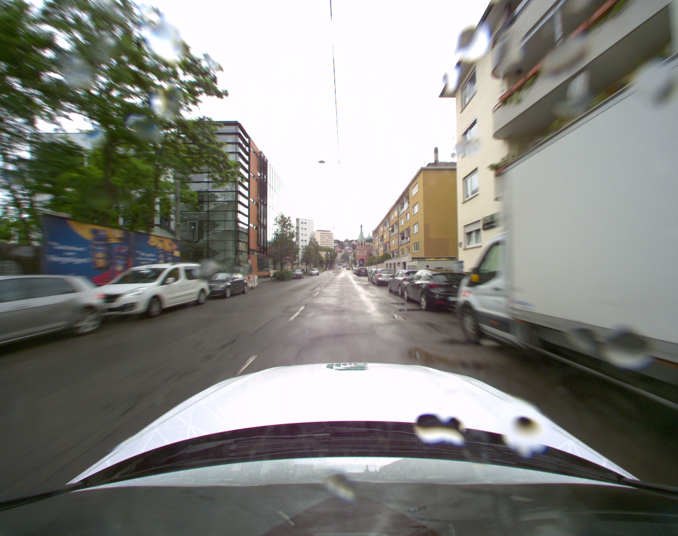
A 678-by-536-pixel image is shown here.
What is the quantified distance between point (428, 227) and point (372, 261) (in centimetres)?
3207

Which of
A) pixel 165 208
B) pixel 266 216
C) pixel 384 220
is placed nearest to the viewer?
pixel 165 208

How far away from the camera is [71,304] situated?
5.64 meters

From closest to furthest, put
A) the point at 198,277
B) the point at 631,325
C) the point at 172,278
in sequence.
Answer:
the point at 631,325
the point at 172,278
the point at 198,277

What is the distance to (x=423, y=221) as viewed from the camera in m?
33.5

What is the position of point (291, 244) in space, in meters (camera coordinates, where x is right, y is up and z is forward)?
(-6.73, 2.77, 32.30)

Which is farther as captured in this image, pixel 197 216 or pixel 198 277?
pixel 197 216

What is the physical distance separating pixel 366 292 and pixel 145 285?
33.8 ft

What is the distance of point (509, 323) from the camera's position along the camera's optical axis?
13.2 feet

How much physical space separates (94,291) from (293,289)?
433 inches

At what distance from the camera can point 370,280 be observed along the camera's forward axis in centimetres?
2666

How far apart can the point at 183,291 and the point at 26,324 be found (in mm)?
4665

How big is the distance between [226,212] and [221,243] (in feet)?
11.2

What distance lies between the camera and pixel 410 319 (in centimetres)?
731

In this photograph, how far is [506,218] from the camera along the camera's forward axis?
3.88 meters

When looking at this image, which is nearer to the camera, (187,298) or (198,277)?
(187,298)

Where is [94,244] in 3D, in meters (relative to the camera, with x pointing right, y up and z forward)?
(-10.59, 0.92, 10.76)

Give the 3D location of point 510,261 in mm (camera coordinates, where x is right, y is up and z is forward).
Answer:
(2513, 70, 3822)

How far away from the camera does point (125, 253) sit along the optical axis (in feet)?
40.2

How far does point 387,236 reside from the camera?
61.5 metres

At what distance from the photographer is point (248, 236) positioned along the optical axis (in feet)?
99.7

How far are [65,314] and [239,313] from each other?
3.85 metres
